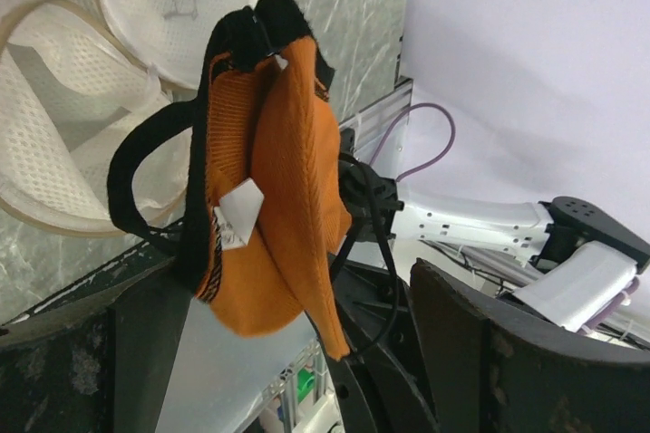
Laterally, the bag at x=69, y=116 lies away from the gripper tips by 186 mm to the left.
The lateral shift required before the jaws line up with the bra at x=282, y=170 is 5 mm to the left.
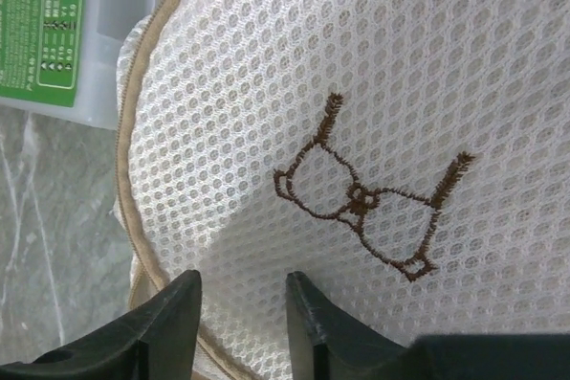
Laterally, the green-labelled white box at x=29, y=57 lies away from the gripper tips by 80 mm to the left.
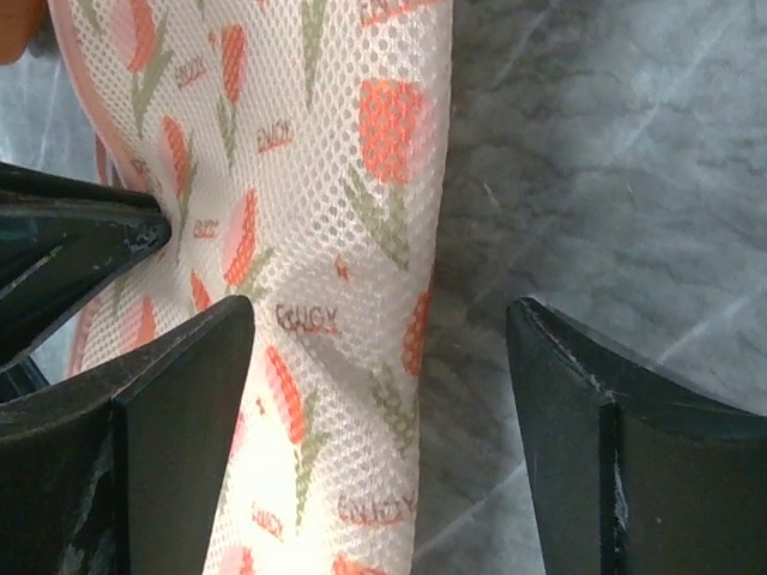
Laterally, the bag at x=344, y=152 lies away from the gripper tips by 7 mm to the left.
